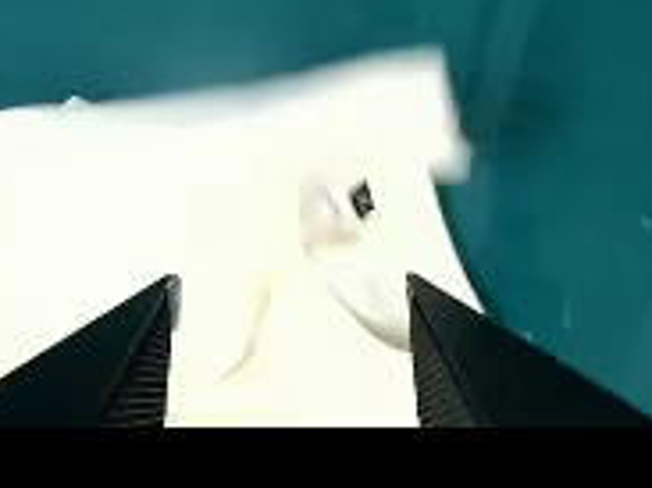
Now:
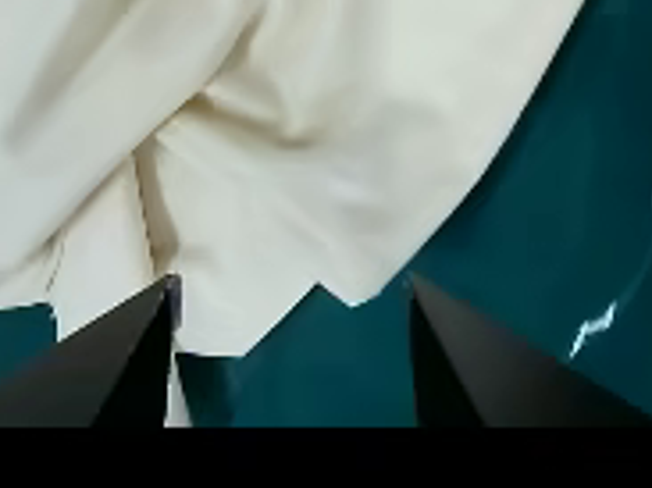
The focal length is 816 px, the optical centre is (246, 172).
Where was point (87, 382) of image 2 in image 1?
on the gripper
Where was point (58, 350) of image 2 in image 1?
on the gripper
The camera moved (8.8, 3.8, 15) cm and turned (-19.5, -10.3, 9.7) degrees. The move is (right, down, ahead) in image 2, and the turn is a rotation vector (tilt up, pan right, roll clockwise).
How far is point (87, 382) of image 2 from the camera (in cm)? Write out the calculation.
In image 1: it moves with the camera, so can't triangulate
Depth by eye: about 14.1 cm
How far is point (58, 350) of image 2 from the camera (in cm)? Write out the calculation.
In image 1: it moves with the camera, so can't triangulate
Depth by eye: about 15.4 cm
